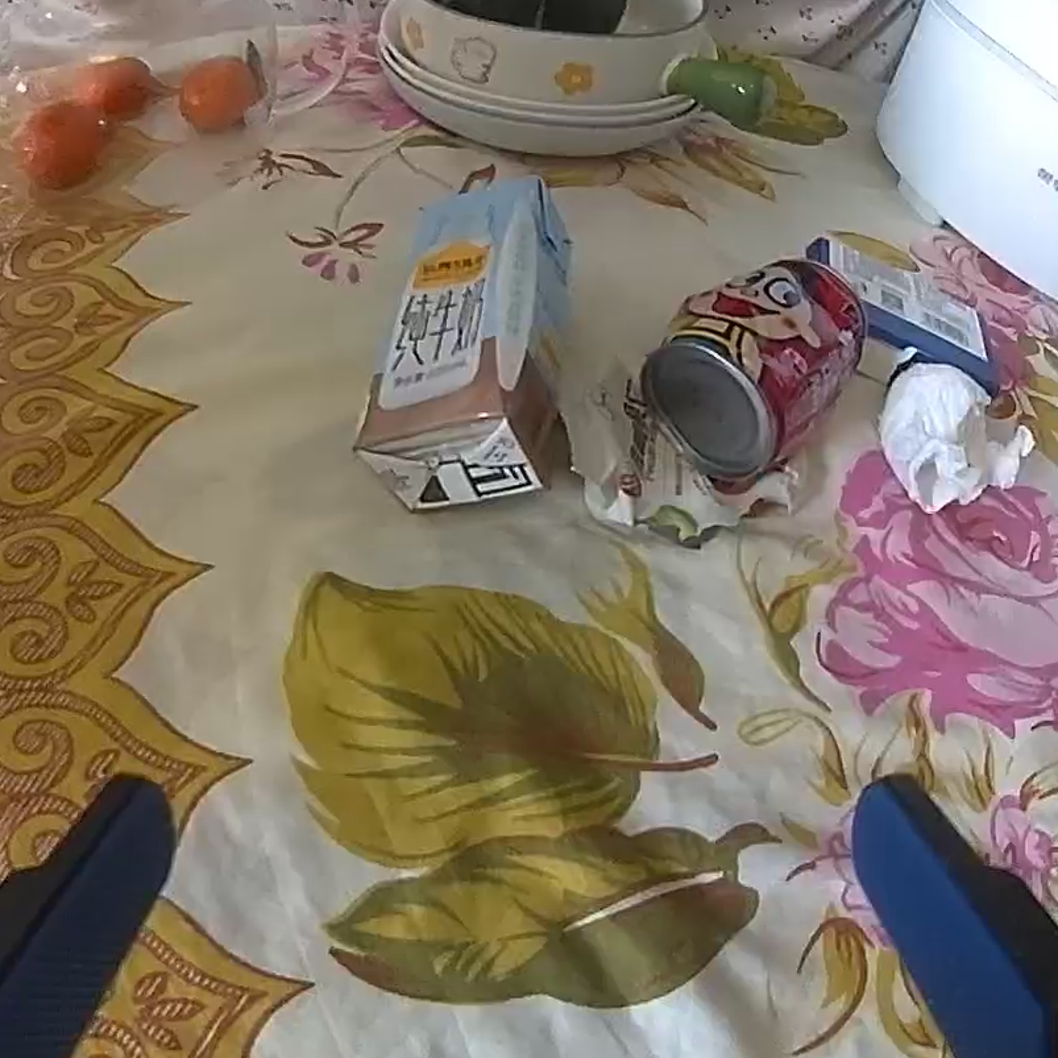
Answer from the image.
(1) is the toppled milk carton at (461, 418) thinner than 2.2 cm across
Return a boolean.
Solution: false
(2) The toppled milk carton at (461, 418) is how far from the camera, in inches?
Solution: about 8.3 in
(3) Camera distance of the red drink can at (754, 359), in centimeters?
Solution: about 23.2 cm
